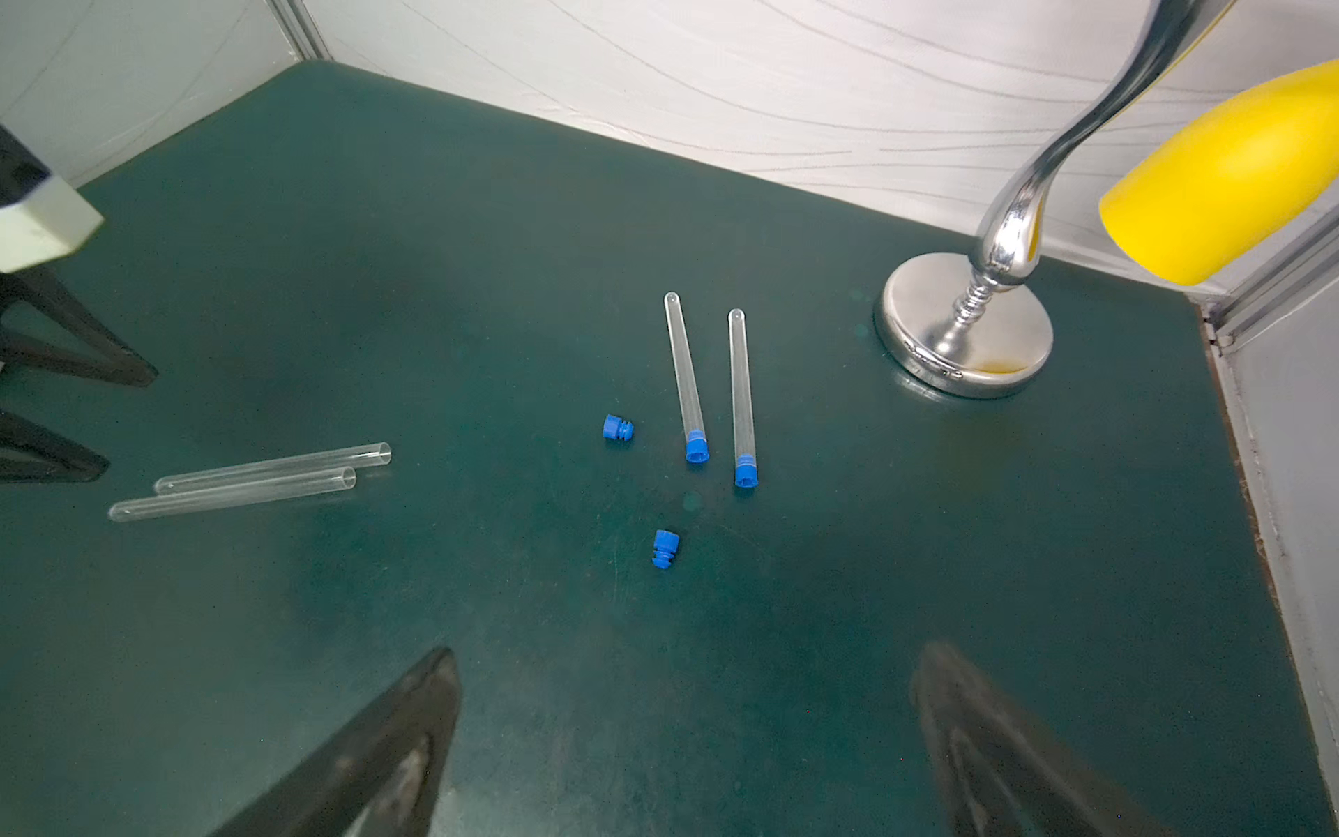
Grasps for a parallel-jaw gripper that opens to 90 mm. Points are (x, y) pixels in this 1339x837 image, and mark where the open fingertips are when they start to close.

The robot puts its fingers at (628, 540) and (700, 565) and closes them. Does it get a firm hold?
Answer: Yes

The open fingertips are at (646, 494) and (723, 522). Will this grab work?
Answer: No

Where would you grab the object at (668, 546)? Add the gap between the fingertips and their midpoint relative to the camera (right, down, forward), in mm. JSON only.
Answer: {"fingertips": [[638, 545], [690, 559]], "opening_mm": 37, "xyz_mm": [-14, 91, 319]}

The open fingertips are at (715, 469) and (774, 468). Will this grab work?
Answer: Yes

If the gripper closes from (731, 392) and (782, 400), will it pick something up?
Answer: No

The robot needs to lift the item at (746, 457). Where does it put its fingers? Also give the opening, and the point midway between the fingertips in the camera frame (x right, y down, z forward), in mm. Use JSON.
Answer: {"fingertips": [[715, 461], [774, 464]], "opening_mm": 45, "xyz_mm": [45, 38, 357]}

